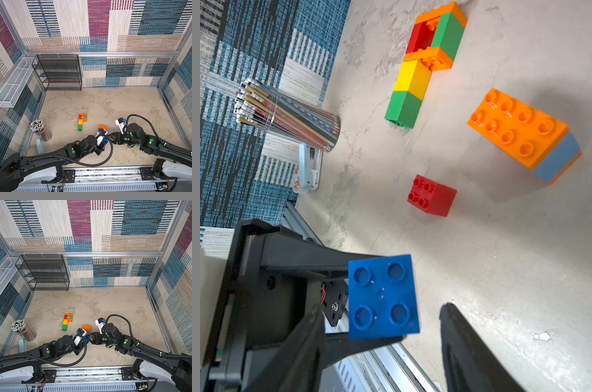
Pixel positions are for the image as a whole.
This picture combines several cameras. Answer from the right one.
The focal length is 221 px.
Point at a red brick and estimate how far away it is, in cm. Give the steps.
Location: (433, 196)
Edge pixels: (411, 189), (451, 205)
Size in the image = sqrt((451 - 411)^2 + (205 - 189)^2) = 43 px
True size ≈ 4.8 cm
Depth = focal length * true size / size in the image = 221 * 4.8 / 43 = 24.7 cm
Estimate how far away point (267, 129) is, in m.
0.429
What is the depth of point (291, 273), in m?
0.149
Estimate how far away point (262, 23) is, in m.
0.536
